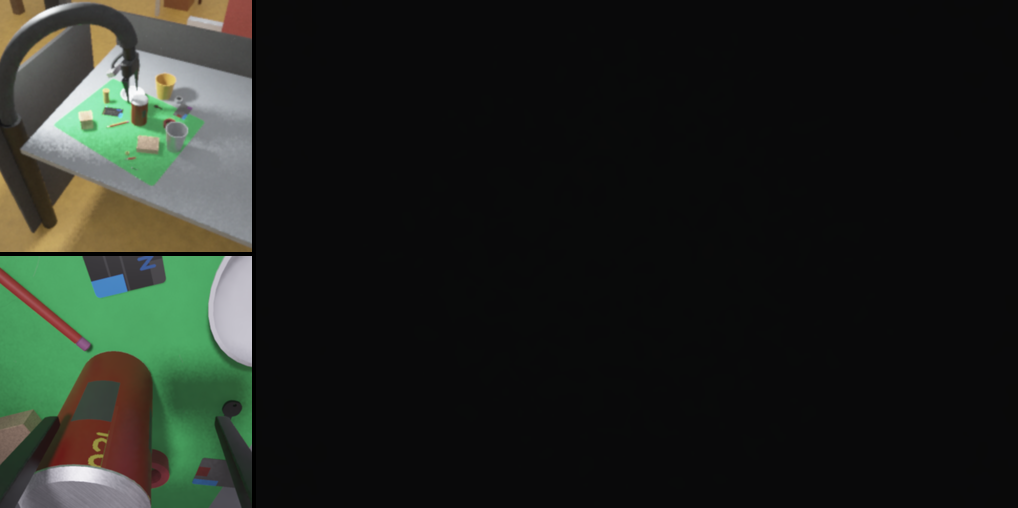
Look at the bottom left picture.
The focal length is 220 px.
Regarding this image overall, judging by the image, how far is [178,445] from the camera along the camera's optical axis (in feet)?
0.840

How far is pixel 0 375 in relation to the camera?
22.7cm

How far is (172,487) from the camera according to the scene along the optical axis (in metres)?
0.303

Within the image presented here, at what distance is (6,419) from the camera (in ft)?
0.816

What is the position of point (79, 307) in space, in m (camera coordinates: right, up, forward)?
(-0.035, 0.058, 0.182)

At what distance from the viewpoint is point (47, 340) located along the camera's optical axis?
0.201 meters

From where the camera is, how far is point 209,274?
0.156 m

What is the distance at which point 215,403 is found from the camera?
218 millimetres

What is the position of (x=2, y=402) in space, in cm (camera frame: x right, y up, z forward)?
(-12.3, -2.0, 24.5)

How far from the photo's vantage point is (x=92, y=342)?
0.197m

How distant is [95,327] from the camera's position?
18.9 cm
